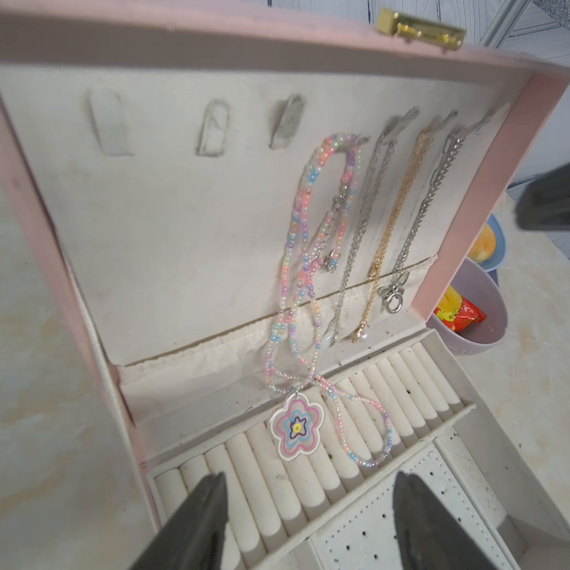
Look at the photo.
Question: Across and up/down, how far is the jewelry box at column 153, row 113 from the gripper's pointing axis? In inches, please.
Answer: 1.6 inches left, 3.6 inches up.

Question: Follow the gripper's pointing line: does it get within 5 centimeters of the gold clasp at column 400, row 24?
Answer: No.

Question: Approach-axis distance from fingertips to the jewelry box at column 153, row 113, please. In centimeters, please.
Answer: About 3.8 centimeters.

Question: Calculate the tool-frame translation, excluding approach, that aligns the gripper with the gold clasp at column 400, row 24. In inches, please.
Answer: 1.2 inches right, 4.5 inches up.

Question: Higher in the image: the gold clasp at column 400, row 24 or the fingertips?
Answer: The gold clasp at column 400, row 24.

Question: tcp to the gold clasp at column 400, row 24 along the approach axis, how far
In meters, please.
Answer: About 0.058 meters.

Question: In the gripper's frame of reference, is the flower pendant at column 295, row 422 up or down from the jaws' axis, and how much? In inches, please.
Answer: 2.5 inches down.

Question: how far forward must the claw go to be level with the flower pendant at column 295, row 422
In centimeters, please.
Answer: About 8.0 centimeters.

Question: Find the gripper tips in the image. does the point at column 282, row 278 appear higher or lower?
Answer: Higher.

